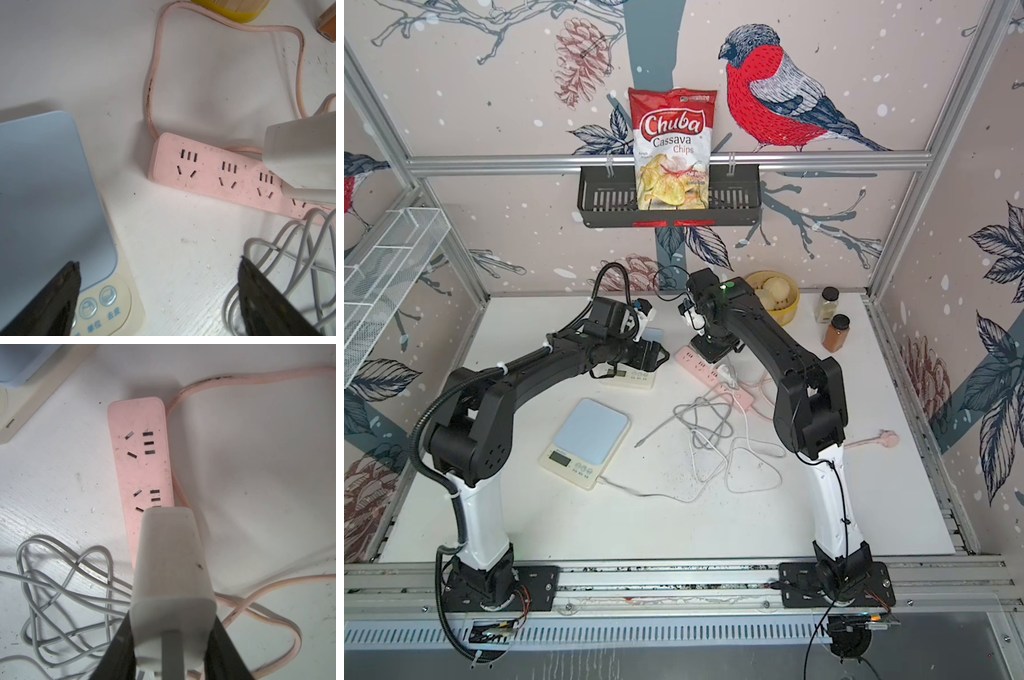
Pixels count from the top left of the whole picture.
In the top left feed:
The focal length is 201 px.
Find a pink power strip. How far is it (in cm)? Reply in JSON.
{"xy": [207, 179], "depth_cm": 18.3}
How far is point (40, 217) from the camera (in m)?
0.14
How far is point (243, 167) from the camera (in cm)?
19.4
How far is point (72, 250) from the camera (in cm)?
14.0
